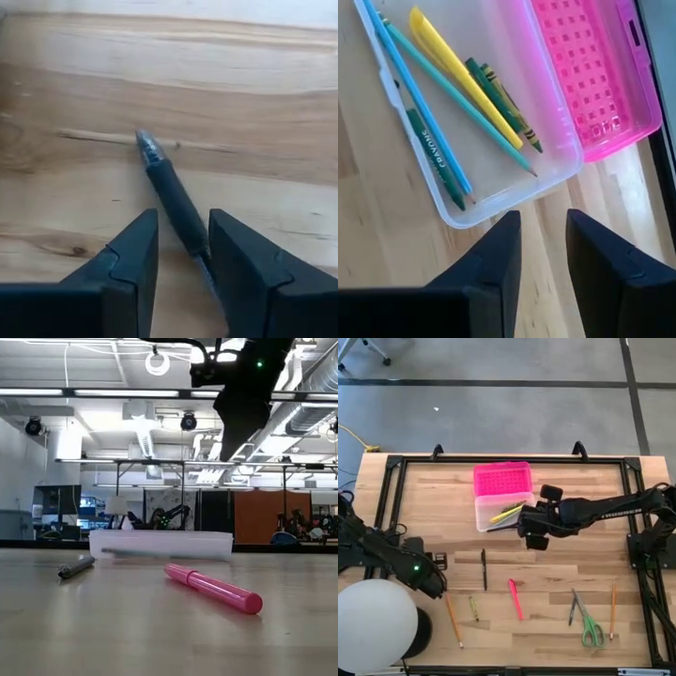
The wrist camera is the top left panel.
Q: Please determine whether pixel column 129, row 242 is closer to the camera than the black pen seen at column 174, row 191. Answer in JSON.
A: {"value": true}
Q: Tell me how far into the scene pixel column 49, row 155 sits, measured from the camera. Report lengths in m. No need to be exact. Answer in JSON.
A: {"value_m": 0.13}
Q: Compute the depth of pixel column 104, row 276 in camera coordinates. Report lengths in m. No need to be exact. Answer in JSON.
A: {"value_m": 0.06}
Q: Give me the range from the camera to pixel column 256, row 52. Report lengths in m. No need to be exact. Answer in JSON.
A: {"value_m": 0.13}
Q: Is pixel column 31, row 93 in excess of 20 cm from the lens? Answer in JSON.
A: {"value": false}
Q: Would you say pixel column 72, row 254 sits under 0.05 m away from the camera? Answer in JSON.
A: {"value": false}
